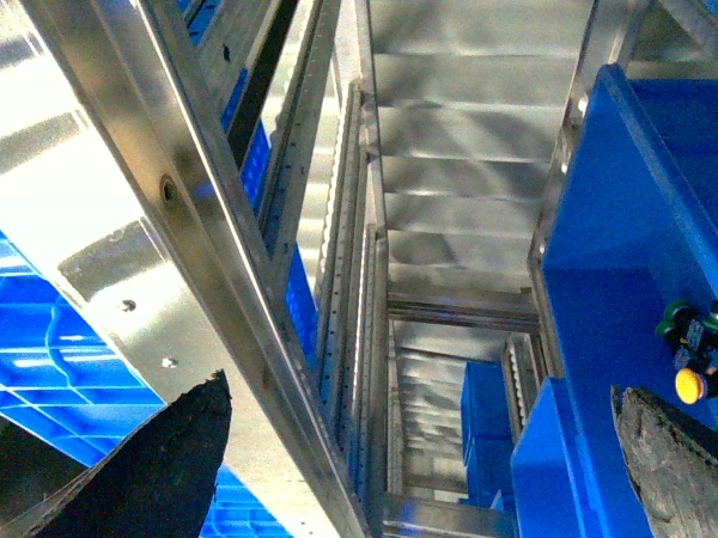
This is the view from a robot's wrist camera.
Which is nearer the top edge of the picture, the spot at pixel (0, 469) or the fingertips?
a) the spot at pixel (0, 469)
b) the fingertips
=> b)
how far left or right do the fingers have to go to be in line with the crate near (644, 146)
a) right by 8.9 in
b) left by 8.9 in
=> a)
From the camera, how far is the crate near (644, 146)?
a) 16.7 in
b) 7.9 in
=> a)
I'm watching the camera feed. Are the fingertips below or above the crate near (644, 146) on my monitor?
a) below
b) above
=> a)
